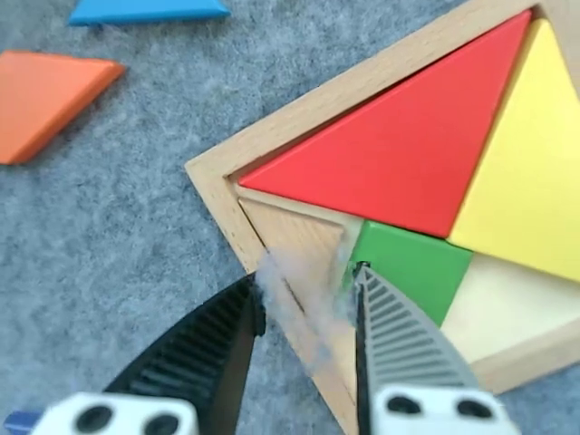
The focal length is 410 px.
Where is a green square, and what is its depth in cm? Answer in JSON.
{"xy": [412, 273], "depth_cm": 13.0}
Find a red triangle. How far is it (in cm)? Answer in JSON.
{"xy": [390, 154], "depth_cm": 12.2}
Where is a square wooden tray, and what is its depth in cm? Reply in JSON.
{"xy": [218, 181], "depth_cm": 12.7}
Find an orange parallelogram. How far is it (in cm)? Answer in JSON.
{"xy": [50, 95], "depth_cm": 12.3}
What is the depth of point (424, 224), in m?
0.126
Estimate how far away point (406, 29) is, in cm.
12.1
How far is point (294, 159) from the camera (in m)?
0.124
